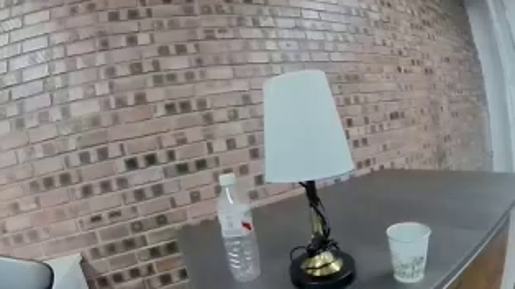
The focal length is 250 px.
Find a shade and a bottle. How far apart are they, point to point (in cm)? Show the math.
Shade: at (305, 143), depth ≈ 36.9 cm
Bottle: at (232, 207), depth ≈ 48.0 cm
Gap across the image ≈ 16.7 cm
Depth gap = 48.0 - 36.9 = 11.1 cm
Total distance = √(gap across the image² + depth gap²) = √(16.7² + 11.1²) = 20.1 cm
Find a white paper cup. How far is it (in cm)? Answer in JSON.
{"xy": [404, 243], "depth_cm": 36.4}
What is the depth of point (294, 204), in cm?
102.9
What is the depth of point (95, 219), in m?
0.84
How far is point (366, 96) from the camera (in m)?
1.33
